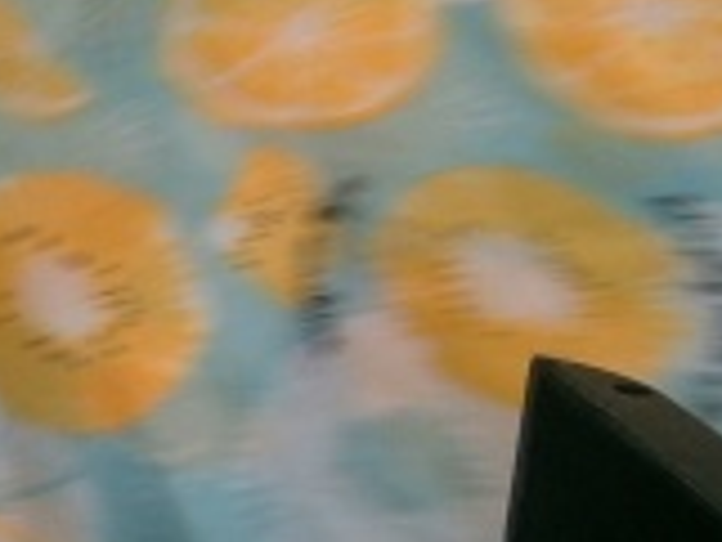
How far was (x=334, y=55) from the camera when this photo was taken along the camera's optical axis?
0.187 meters

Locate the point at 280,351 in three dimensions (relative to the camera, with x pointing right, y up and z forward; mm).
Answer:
(-13, -13, 154)

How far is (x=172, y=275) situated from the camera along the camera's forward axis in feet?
0.529

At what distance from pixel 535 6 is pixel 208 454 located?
0.108m

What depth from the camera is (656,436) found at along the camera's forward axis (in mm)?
89

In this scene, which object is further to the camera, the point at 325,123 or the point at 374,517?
the point at 325,123

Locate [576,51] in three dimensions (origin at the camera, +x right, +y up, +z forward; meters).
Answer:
(0.037, 0.039, 0.192)

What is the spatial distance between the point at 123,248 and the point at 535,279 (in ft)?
0.219

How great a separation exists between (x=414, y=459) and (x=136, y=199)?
6.6cm

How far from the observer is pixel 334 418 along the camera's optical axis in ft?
0.477

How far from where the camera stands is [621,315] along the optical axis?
0.530 feet

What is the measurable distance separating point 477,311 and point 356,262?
0.020 m

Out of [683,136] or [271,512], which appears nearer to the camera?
[271,512]

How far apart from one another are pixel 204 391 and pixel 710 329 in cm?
7.7

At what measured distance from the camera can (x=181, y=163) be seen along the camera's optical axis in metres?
0.175

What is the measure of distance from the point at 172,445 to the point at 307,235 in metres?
0.043

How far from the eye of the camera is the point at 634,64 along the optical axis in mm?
192

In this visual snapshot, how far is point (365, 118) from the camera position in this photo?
180mm

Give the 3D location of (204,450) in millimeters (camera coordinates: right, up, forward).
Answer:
(-23, -27, 144)

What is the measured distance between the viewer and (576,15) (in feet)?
0.648

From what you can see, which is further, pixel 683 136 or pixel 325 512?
pixel 683 136
